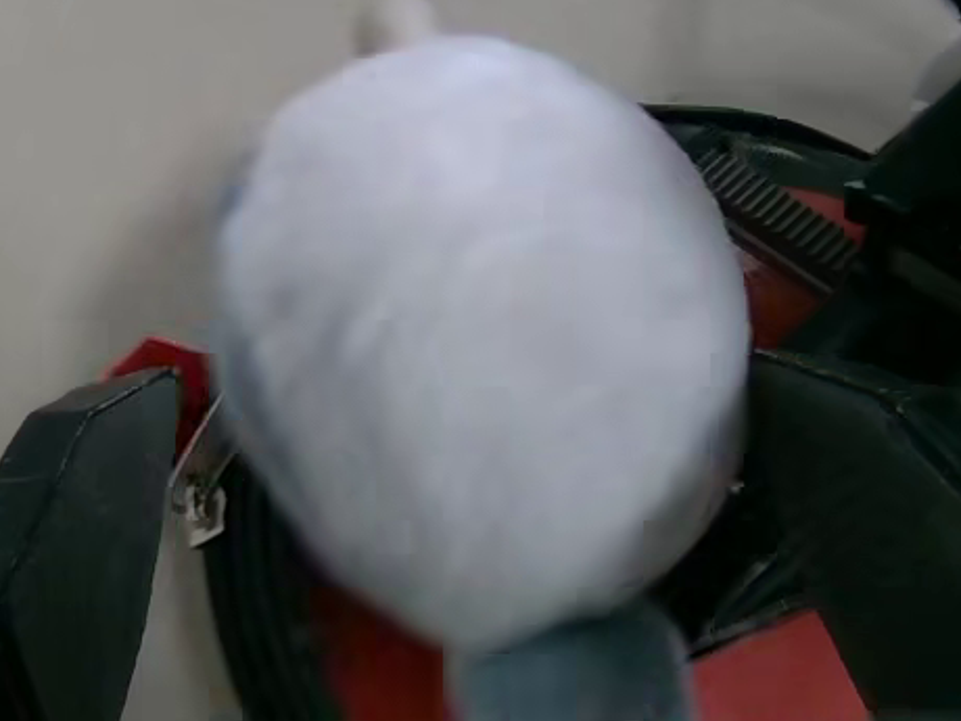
**What's the grasp width for the whitish ball at 483,335, in inches?**
2.4

